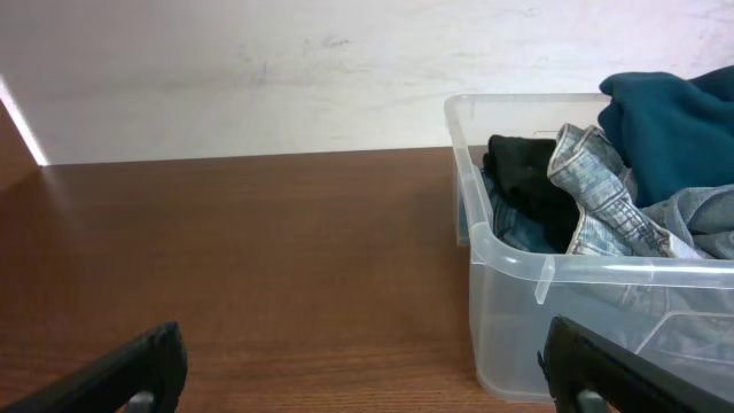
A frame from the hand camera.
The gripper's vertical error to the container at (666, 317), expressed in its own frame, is 62 mm down.
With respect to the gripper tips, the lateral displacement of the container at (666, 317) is 154 mm right.
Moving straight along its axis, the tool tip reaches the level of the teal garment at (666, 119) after 218 mm.
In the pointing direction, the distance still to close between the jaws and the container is 75 mm.
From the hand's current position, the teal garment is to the right.
